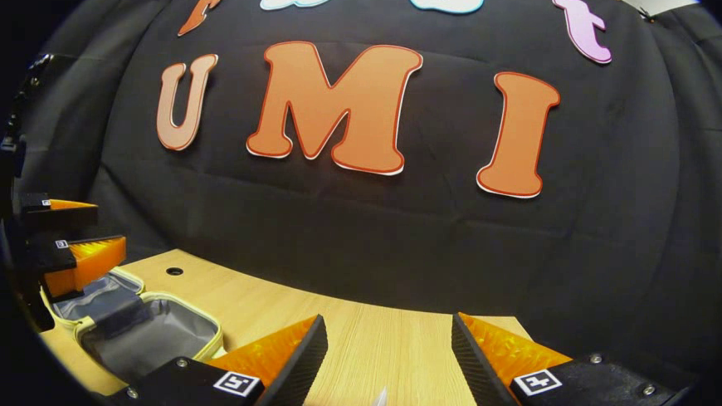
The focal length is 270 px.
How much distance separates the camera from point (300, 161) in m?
0.532

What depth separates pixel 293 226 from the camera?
578mm

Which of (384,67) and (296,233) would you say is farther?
(296,233)

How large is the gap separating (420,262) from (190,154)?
643 mm

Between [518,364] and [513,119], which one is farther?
[513,119]

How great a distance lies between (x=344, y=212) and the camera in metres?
0.546

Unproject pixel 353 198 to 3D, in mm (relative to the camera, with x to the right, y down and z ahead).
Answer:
(-16, -9, 533)

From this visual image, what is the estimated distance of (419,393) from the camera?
0.320m

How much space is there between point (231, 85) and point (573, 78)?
0.787m

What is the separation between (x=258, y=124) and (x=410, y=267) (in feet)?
1.582

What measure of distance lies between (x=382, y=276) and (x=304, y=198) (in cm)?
25.9

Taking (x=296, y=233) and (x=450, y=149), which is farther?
(x=296, y=233)

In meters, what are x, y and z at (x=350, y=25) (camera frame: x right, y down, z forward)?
(-0.034, -0.433, 0.458)

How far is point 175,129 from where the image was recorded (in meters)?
0.580

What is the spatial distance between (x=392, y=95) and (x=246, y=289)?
1.963 ft

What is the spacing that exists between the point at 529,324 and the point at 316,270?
1.911 ft

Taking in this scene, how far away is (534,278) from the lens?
51.0cm

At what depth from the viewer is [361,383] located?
0.346 metres

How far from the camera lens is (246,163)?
1.833 feet

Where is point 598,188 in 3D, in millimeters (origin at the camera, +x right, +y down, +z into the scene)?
(538, -37, 429)

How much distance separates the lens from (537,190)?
0.464 m
